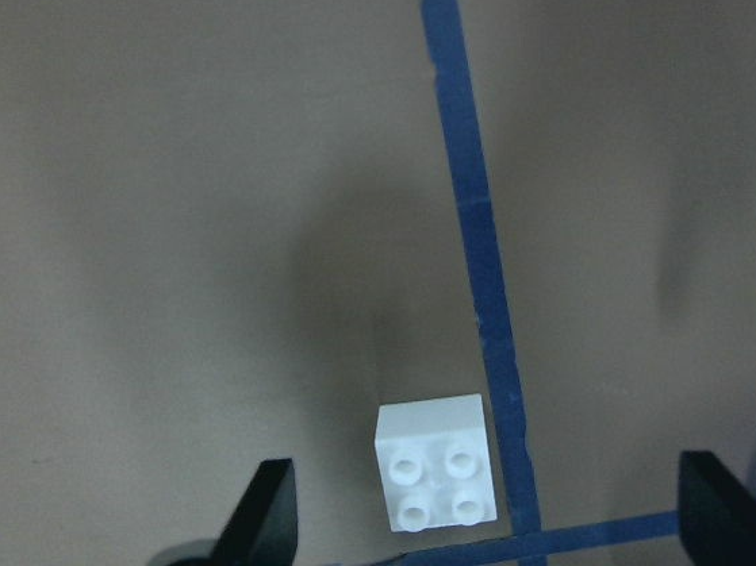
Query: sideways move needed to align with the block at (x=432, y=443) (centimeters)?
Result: From here, 1.3 cm left.
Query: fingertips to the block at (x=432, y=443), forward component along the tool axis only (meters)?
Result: Something like 0.021 m.
